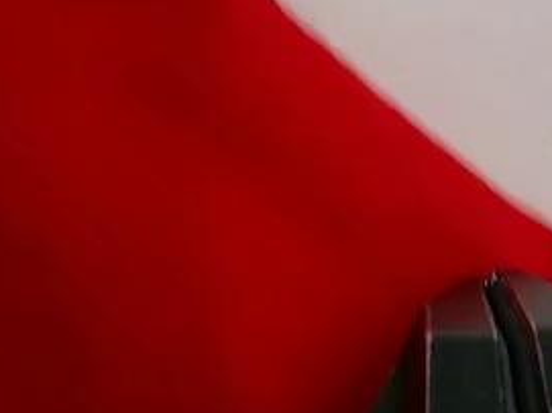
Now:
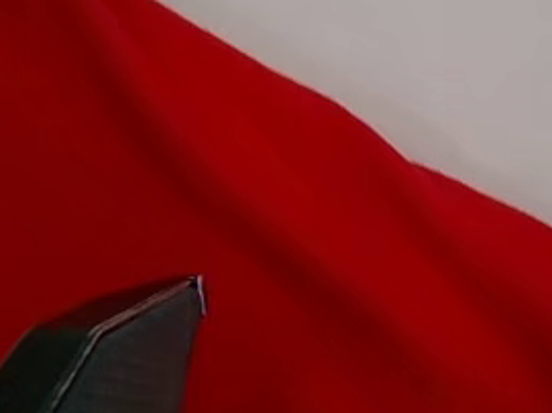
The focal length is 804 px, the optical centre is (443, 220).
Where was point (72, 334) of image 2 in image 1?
on the gripper
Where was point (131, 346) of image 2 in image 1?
on the gripper
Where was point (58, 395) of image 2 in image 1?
on the gripper
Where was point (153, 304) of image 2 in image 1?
on the gripper
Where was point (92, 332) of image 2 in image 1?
on the gripper
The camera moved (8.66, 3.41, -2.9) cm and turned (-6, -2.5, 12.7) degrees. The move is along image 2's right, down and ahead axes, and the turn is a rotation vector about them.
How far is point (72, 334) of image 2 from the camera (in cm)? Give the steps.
Match in image 1: it moves with the camera, so can't triangulate
Depth ≈ 7.2 cm
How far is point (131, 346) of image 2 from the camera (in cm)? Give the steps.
Match in image 1: it moves with the camera, so can't triangulate
Depth ≈ 7.8 cm
